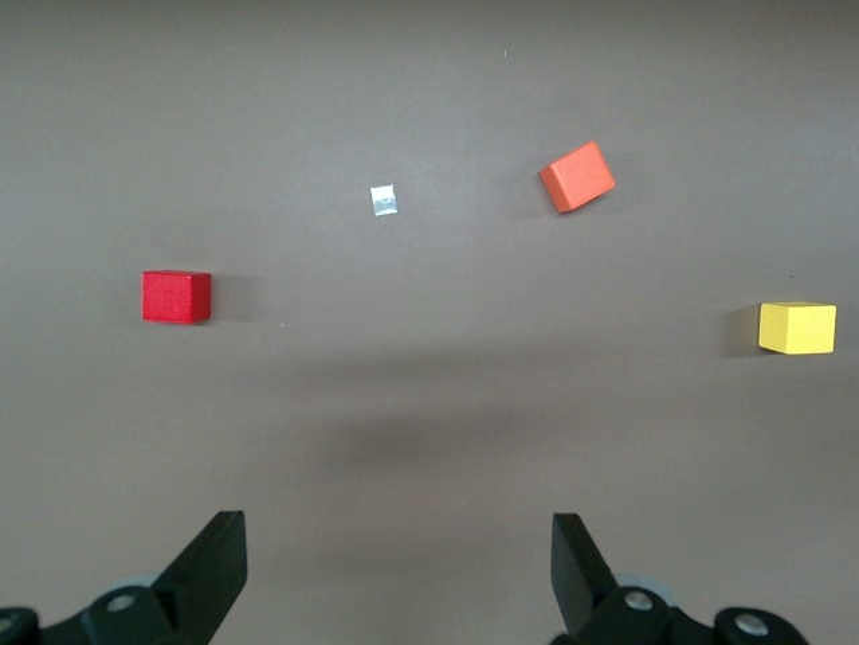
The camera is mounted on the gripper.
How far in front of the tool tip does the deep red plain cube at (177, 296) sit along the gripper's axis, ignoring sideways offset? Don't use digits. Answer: Thirty-five centimetres.
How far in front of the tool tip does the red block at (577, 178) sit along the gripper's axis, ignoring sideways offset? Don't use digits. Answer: Thirty-five centimetres.
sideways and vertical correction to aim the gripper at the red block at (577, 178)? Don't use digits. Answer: Fifteen centimetres right and eighteen centimetres up.
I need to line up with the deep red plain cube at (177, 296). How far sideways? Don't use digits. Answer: Twenty-four centimetres left.
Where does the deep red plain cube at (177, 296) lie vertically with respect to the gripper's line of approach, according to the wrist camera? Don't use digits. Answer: Six centimetres up.
